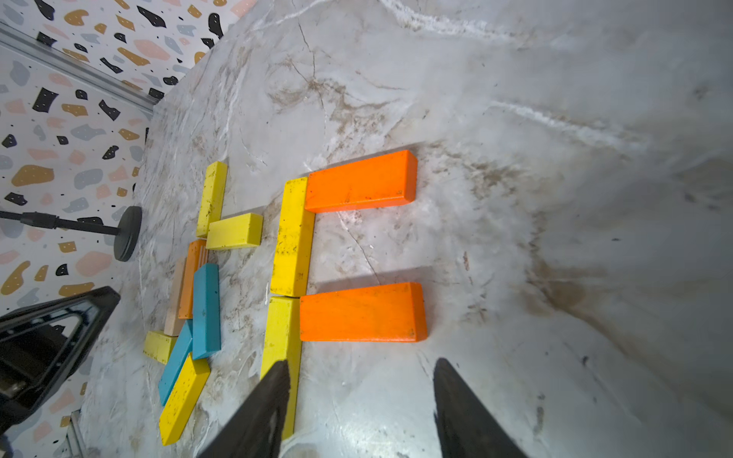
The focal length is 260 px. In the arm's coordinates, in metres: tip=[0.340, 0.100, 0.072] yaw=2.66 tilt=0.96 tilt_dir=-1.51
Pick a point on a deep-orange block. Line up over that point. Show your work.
Deep-orange block: pixel (380, 313)
Spot straight below the gripper: (425, 356)
Offset right in the picture ≈ -0.020 m
Offset up in the picture ≈ 0.020 m
Picture right, in the arm's axes = (cos(yaw), sin(yaw)) = (cos(2.66), sin(2.66)) = (-0.886, 0.463)
Picture up, in the arm's axes = (-sin(yaw), cos(yaw)) = (-0.463, -0.886)
Move = offset right × picture right + offset up × picture up = -0.020 × (-0.886, 0.463) + 0.020 × (-0.463, -0.886) = (0.008, -0.027) m
Target = tip + move = (0.340, 0.100) + (0.008, -0.027) = (0.348, 0.073) m
Length of the move = √(0.008² + (-0.027)²) = 0.028 m
Lined up before moving (within 0.02 m)? 0.028 ≥ 0.02, so no
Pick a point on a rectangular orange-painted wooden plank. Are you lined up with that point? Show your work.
Rectangular orange-painted wooden plank: pixel (197, 260)
Spot straight below the gripper: (425, 356)
Offset right in the picture ≈ -0.279 m
Offset up in the picture ≈ 0.079 m
Picture right, in the arm's axes = (cos(yaw), sin(yaw)) = (cos(2.66), sin(2.66)) = (-0.886, 0.463)
Picture up, in the arm's axes = (-sin(yaw), cos(yaw)) = (-0.463, -0.886)
Move = offset right × picture right + offset up × picture up = -0.279 × (-0.886, 0.463) + 0.079 × (-0.463, -0.886) = (0.211, -0.199) m
Target = tip + move = (0.340, 0.100) + (0.211, -0.199) = (0.551, -0.099) m
Length of the move = √(0.211² + (-0.199)²) = 0.290 m
Lined up (within 0.02 m)? 0.290 ≥ 0.02, so no
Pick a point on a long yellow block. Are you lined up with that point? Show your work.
Long yellow block: pixel (291, 263)
Spot straight below the gripper: (425, 356)
Offset right in the picture ≈ -0.099 m
Offset up in the picture ≈ 0.055 m
Picture right, in the arm's axes = (cos(yaw), sin(yaw)) = (cos(2.66), sin(2.66)) = (-0.886, 0.463)
Picture up, in the arm's axes = (-sin(yaw), cos(yaw)) = (-0.463, -0.886)
Move = offset right × picture right + offset up × picture up = -0.099 × (-0.886, 0.463) + 0.055 × (-0.463, -0.886) = (0.062, -0.095) m
Target = tip + move = (0.340, 0.100) + (0.062, -0.095) = (0.402, 0.005) m
Length of the move = √(0.062² + (-0.095)²) = 0.113 m
Lined up (within 0.02 m)? 0.113 ≥ 0.02, so no
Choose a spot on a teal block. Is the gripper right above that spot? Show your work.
Teal block: pixel (207, 326)
Spot straight below the gripper: (425, 356)
Offset right in the picture ≈ -0.229 m
Offset up in the picture ≈ 0.009 m
Picture right, in the arm's axes = (cos(yaw), sin(yaw)) = (cos(2.66), sin(2.66)) = (-0.886, 0.463)
Picture up, in the arm's axes = (-sin(yaw), cos(yaw)) = (-0.463, -0.886)
Move = offset right × picture right + offset up × picture up = -0.229 × (-0.886, 0.463) + 0.009 × (-0.463, -0.886) = (0.199, -0.114) m
Target = tip + move = (0.340, 0.100) + (0.199, -0.114) = (0.539, -0.014) m
Length of the move = √(0.199² + (-0.114)²) = 0.229 m
Lined up (within 0.02 m)? 0.229 ≥ 0.02, so no
